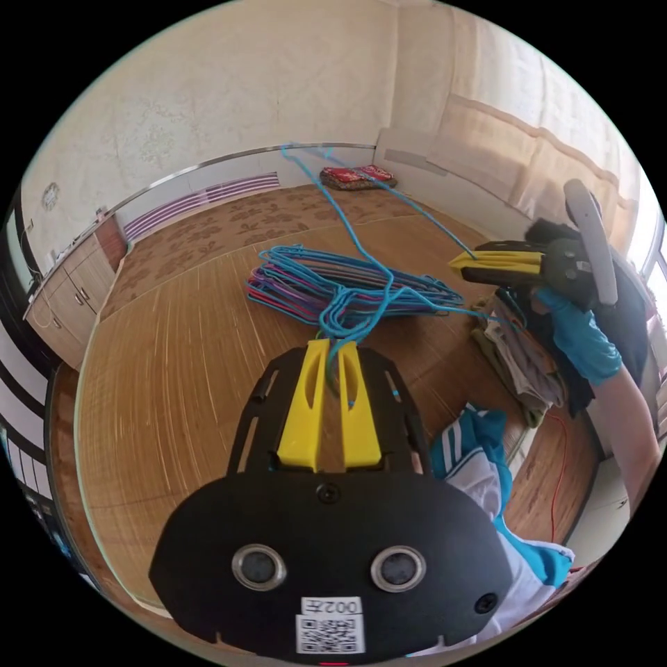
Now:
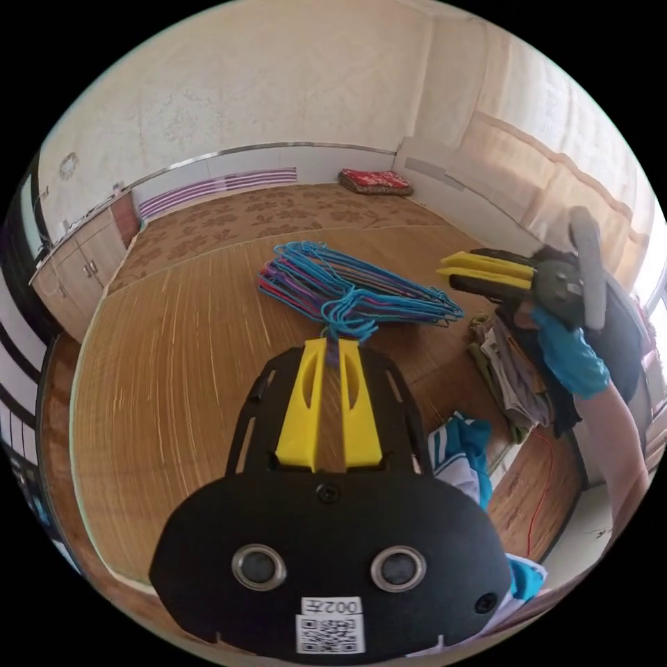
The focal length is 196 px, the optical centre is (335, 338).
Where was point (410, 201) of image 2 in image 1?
[394, 193]
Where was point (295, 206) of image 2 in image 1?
[279, 210]
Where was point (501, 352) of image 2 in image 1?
[507, 336]
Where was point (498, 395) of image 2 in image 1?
[508, 380]
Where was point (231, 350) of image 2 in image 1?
[226, 365]
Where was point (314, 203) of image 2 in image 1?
[298, 206]
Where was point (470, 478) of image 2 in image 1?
[489, 473]
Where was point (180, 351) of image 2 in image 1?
[174, 371]
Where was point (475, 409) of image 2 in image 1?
[486, 397]
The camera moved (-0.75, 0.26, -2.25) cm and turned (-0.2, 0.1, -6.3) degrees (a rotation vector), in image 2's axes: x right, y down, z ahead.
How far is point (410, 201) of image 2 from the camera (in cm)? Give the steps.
In image 1: (394, 193)
Lens distortion: too large to triangulate
Depth ≈ 127.2 cm
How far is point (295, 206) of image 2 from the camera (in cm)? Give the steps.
In image 1: (279, 210)
Lens distortion: too large to triangulate
Depth ≈ 95.7 cm
